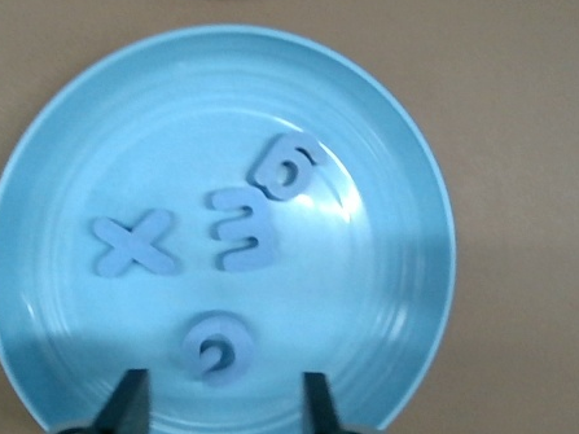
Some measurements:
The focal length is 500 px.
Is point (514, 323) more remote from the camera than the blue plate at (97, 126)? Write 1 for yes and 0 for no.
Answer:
1
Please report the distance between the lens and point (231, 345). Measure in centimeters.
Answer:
22.5 cm.
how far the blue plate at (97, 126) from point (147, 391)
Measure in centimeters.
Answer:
10.7 cm.
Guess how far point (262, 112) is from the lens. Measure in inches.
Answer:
8.7 in.
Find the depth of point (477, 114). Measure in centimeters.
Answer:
26.4 cm.
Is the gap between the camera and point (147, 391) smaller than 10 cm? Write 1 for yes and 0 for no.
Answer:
0
